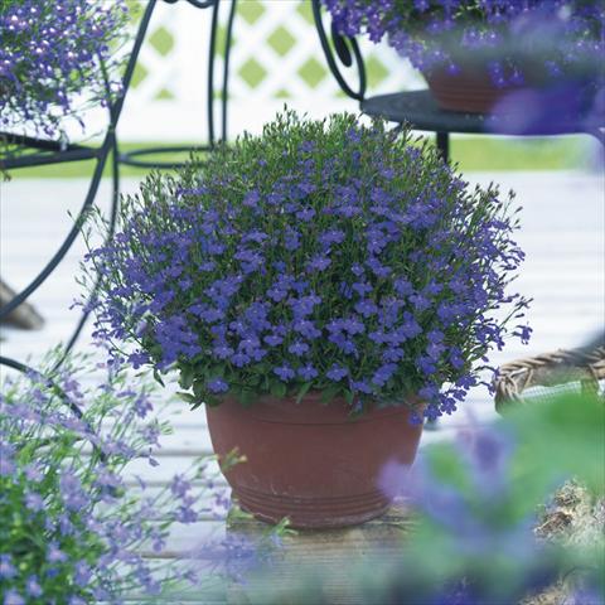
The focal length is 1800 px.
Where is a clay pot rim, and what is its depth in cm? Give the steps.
Pixel: (315, 411)
Opposite edges: (207, 409), (421, 411)
Span in pixels = √((421 − 207)² + (411 − 409)²) = 214 px
Physical span ≈ 21.0 cm
Distance from the camera = focal length × physical span ÷ span in pixels = 1800 × 21.0 ÷ 214 = 176.6 cm
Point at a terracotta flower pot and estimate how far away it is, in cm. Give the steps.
Pixel: (310, 459)
Opposite edges: (214, 449), (411, 461)
Span in pixels = √((411 − 214)² + (461 − 449)²) = 197 px
Physical span ≈ 19.5 cm
Distance from the camera = focal length × physical span ÷ span in pixels = 1800 × 19.5 ÷ 197 = 178.2 cm
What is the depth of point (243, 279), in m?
1.726
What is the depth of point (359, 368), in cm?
171.8
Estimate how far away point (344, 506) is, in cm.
179.3
